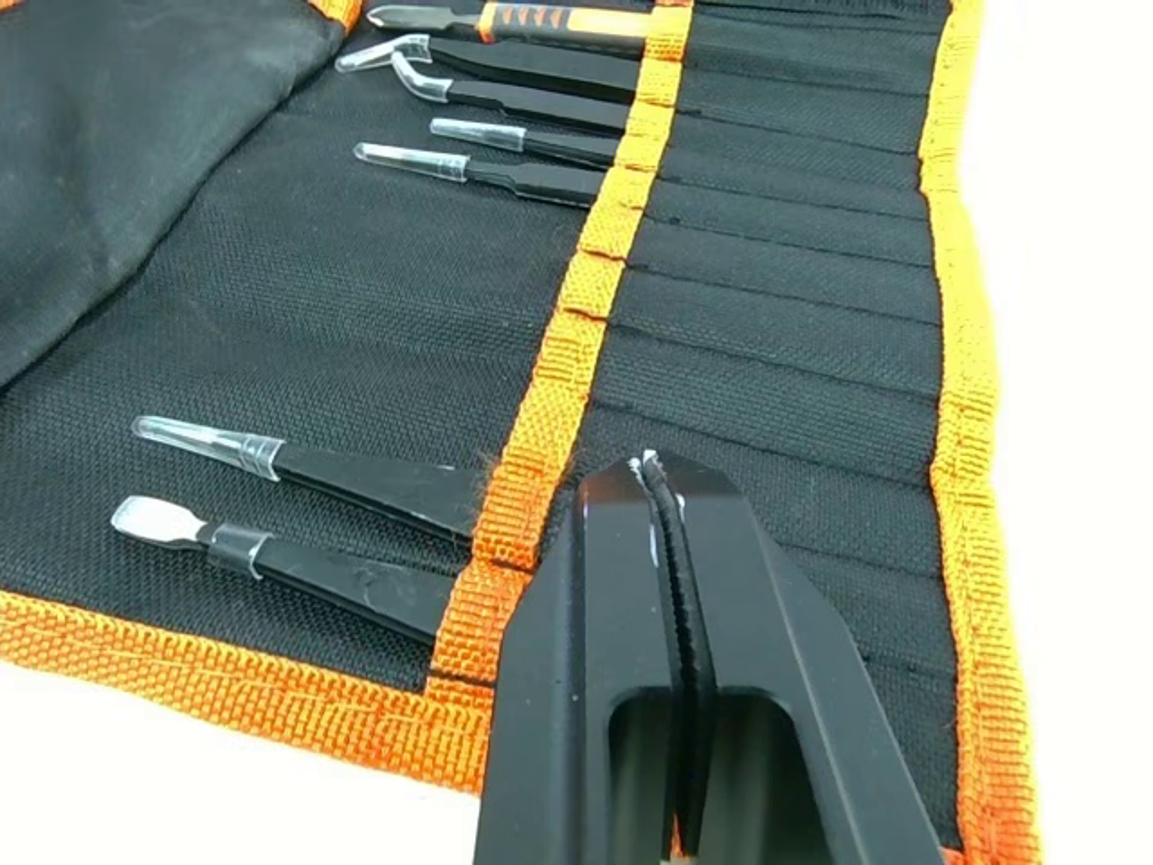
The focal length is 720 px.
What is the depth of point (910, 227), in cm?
12.9
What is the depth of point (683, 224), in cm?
12.7
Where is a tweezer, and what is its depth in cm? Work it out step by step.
Pixel: (559, 71)
Opposite edges: (364, 49), (636, 80)
Size in the image = √((636 − 364)² + (80 − 49)²) = 274 px
Real size ≈ 6.0 cm
Distance = focal length × real size / size in the image = 720 × 6.0 / 274 = 15.8 cm
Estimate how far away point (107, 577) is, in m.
0.089
